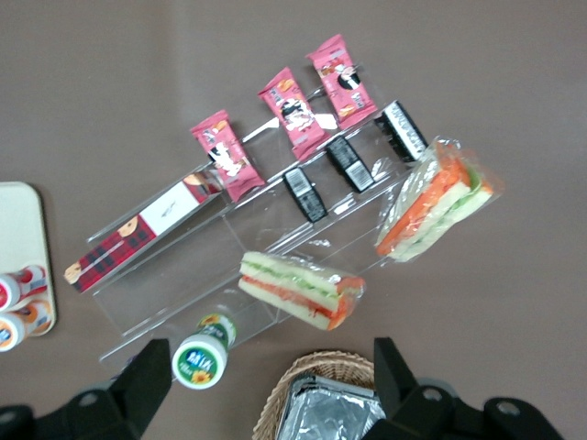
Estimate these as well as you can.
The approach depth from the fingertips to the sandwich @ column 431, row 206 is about 0.20 m.
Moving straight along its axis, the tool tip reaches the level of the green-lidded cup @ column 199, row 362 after 0.20 m.
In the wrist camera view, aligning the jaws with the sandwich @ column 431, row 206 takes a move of 0.14 m right and 0.04 m up.
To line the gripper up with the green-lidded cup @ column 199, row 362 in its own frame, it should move 0.09 m left and 0.12 m down.
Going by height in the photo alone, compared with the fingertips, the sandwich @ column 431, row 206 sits higher.
